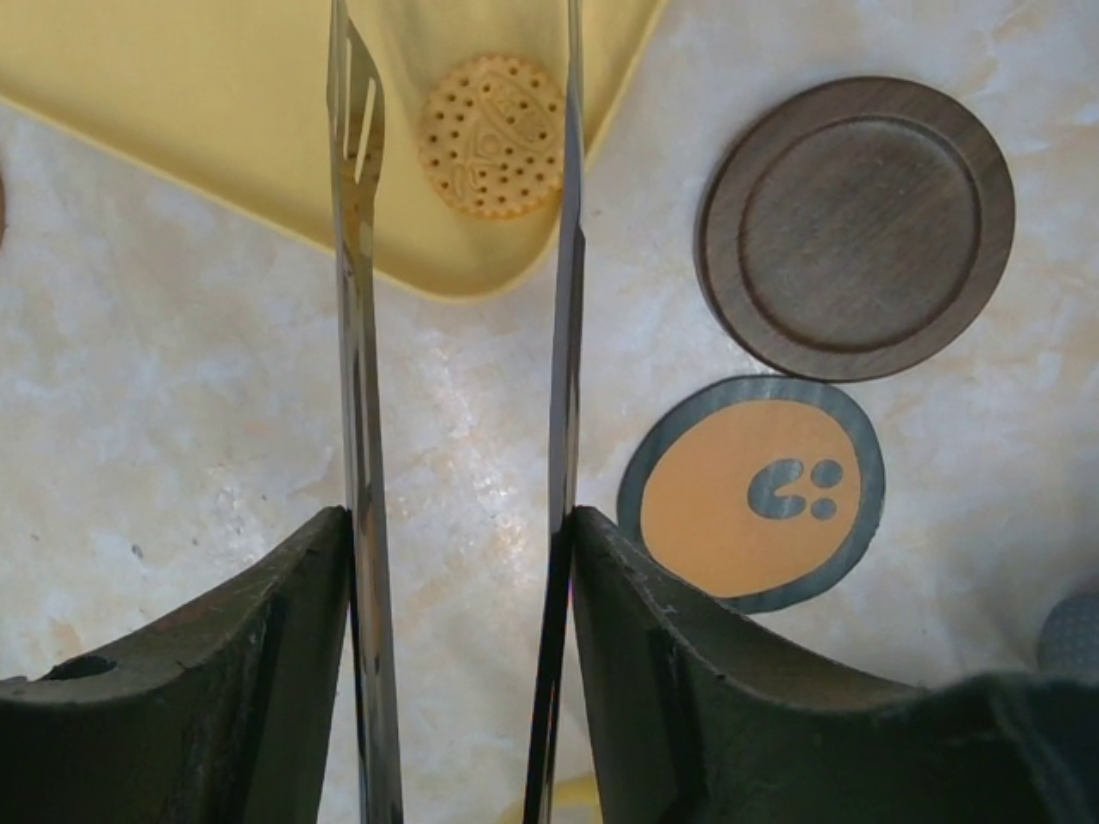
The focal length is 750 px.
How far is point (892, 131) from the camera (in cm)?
21.5
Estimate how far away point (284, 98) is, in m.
0.238
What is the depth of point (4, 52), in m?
0.247
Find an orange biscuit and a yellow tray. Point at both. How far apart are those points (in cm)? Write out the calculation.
Orange biscuit: pixel (493, 103), depth ≈ 22.2 cm
Yellow tray: pixel (179, 81), depth ≈ 24.2 cm
Gap across the image ≈ 10.4 cm
Depth gap = 24.2 − 22.2 = 2.0 cm
Distance = √(gap across the image² + depth gap²) = √(10.4² + 2.0²) = 10.6 cm
